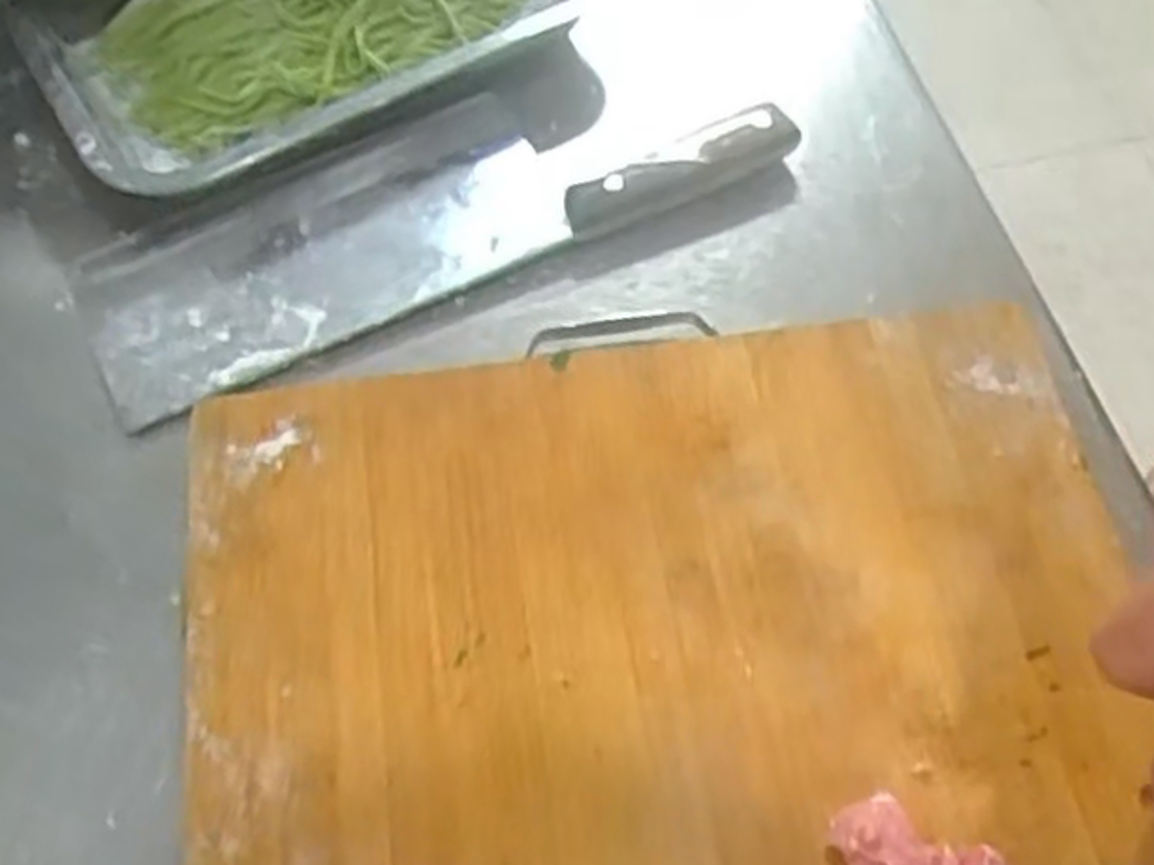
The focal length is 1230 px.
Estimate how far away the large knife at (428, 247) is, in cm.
60.0
